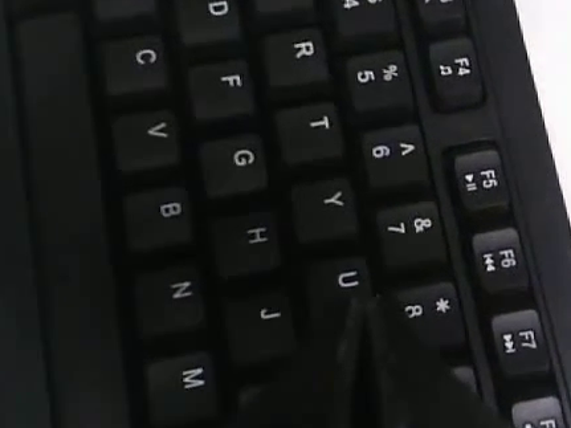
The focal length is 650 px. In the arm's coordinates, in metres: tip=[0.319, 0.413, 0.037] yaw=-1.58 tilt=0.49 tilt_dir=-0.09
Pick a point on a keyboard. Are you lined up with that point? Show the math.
Keyboard: at (236, 119)
Going straight down, the gripper lands at: (353, 361)
Offset right in the image ≈ -0.029 m
Offset up in the image ≈ 0.056 m
Image right, in the arm's axes = (cos(yaw), sin(yaw)) = (cos(-1.58), sin(-1.58)) = (-0.009, -1.000)
Image up, in the arm's axes = (-sin(yaw), cos(yaw)) = (1.000, -0.009)
Move = offset right × image right + offset up × image up = -0.029 × (-0.009, -1.000) + 0.056 × (1.000, -0.009) = (0.056, 0.028) m
New position = tip + move = (0.319, 0.413) + (0.056, 0.028) = (0.375, 0.441) m
Length of the move = √(0.056² + 0.028²) = 0.063 m
Lined up (within 0.02 m)? 0.063 ≥ 0.02, so no
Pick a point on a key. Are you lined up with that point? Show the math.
Key: at (323, 206)
Going straight down, the gripper lands at: (353, 361)
Offset right in the image ≈ -0.007 m
Offset up in the image ≈ 0.035 m
Image right, in the arm's axes = (cos(yaw), sin(yaw)) = (cos(-1.58), sin(-1.58)) = (-0.009, -1.000)
Image up, in the arm's axes = (-sin(yaw), cos(yaw)) = (1.000, -0.009)
Move = offset right × image right + offset up × image up = -0.007 × (-0.009, -1.000) + 0.035 × (1.000, -0.009) = (0.035, 0.007) m
New position = tip + move = (0.319, 0.413) + (0.035, 0.007) = (0.354, 0.420) m
Length of the move = √(0.035² + 0.007²) = 0.036 m
Lined up (within 0.02 m)? 0.036 ≥ 0.02, so no
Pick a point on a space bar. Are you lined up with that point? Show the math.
Space bar: at (68, 210)
Going straight down, the gripper lands at: (353, 361)
Offset right in the image ≈ -0.066 m
Offset up in the image ≈ 0.033 m
Image right, in the arm's axes = (cos(yaw), sin(yaw)) = (cos(-1.58), sin(-1.58)) = (-0.009, -1.000)
Image up, in the arm's axes = (-sin(yaw), cos(yaw)) = (1.000, -0.009)
Move = offset right × image right + offset up × image up = -0.066 × (-0.009, -1.000) + 0.033 × (1.000, -0.009) = (0.034, 0.066) m
New position = tip + move = (0.319, 0.413) + (0.034, 0.066) = (0.353, 0.479) m
Length of the move = √(0.034² + 0.066²) = 0.074 m
Lined up (within 0.02 m)? 0.074 ≥ 0.02, so no
